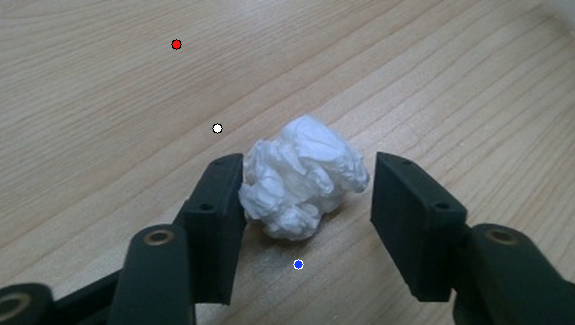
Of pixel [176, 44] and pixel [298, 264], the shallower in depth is pixel [298, 264].
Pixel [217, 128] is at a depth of 5.0 inches.
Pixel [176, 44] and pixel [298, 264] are 4.2 inches apart.
